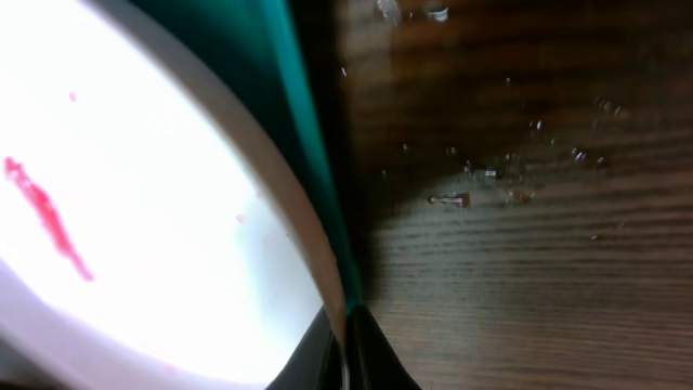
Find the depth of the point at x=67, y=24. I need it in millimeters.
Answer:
About 81 mm from the camera.
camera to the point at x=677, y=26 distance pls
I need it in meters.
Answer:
Somewhere near 0.061 m.
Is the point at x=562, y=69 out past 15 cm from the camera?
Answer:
no
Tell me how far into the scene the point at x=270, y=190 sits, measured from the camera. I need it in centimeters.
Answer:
Approximately 8.3 cm.
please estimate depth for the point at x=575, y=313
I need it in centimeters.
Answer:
Maybe 10.8 cm.
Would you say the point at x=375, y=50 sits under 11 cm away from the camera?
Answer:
yes
